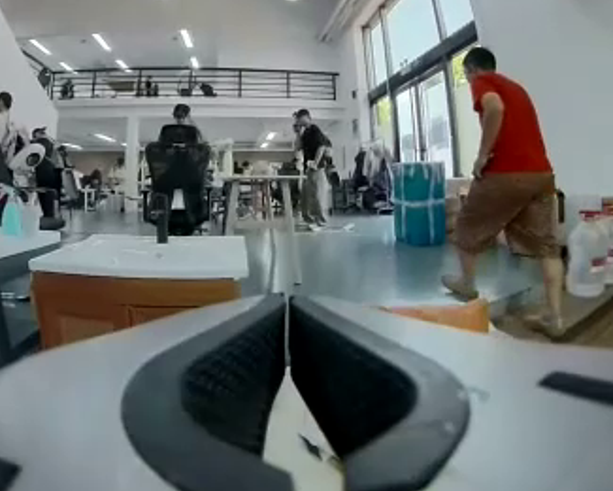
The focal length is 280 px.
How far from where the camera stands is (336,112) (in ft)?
20.981

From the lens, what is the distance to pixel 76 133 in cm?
562.8

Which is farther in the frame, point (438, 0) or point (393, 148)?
point (393, 148)

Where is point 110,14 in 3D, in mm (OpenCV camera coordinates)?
(-4571, -4970, 4154)

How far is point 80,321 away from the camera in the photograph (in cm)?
69.1

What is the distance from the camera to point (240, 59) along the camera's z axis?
213.80 inches

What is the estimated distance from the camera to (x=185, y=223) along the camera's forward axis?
2215 mm

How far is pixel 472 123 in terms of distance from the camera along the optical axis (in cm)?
356.2

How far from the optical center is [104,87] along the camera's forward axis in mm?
5336

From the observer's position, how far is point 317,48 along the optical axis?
18.573ft

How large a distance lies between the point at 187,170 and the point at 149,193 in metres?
0.462

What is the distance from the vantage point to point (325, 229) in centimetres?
455.9

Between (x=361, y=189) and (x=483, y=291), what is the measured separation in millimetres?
4787

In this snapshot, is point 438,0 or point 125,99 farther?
point 125,99

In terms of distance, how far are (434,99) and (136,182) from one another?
21.528ft

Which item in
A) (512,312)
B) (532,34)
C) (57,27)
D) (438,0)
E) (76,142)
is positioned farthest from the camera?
(76,142)

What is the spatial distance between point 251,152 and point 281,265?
16.511 feet

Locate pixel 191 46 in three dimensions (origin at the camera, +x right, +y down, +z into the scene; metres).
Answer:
(-2.653, -4.399, 5.055)

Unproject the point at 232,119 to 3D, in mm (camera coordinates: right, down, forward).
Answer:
(-1793, -2975, 6250)

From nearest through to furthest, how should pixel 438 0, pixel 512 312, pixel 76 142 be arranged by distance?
pixel 512 312, pixel 438 0, pixel 76 142

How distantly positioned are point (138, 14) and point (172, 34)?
1.001 m

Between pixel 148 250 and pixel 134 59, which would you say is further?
pixel 134 59

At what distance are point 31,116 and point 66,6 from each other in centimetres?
368.3
